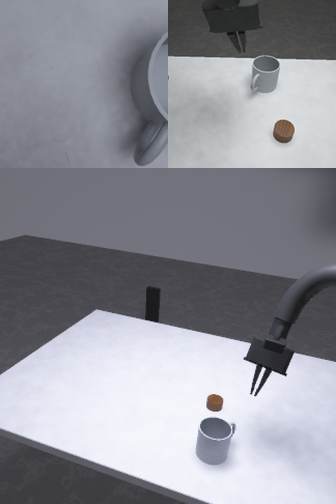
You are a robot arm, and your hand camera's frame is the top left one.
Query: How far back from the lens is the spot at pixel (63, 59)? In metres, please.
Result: 0.323 metres.
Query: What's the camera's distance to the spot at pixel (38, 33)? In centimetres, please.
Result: 32.5 centimetres.
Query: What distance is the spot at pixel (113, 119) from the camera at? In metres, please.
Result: 0.320 metres.
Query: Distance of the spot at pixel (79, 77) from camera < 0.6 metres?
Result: Yep.
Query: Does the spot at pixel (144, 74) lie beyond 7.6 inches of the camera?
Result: Yep.
